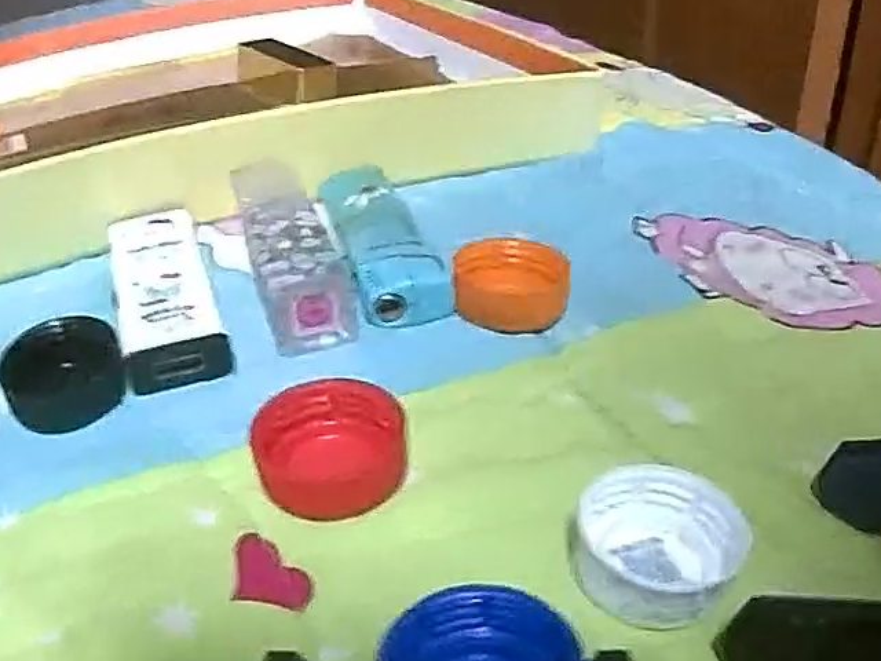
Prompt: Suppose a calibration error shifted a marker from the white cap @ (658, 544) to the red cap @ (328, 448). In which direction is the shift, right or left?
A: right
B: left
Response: B

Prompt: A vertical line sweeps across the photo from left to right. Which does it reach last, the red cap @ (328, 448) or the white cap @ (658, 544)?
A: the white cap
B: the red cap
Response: A

